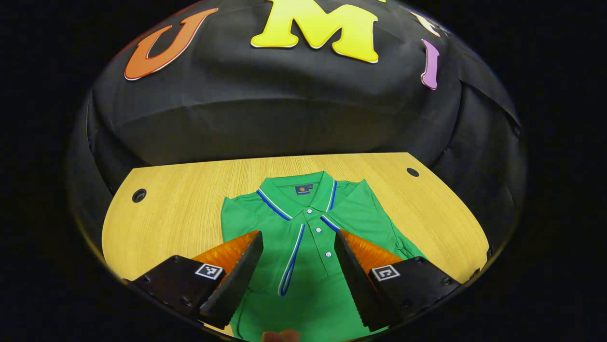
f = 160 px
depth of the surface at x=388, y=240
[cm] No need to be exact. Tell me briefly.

The camera sees the surface at x=388, y=240 at a depth of 20 cm.

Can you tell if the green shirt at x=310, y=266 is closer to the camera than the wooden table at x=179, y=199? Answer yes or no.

yes

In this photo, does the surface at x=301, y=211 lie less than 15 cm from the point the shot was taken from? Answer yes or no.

no

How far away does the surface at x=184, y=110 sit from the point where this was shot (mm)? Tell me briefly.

Measured from the camera, the surface at x=184, y=110 is 261 mm away.

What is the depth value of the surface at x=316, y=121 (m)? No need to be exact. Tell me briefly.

The range from the camera to the surface at x=316, y=121 is 0.38 m.

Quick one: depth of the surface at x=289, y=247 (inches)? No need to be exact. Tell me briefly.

The camera is separated from the surface at x=289, y=247 by 8 in.

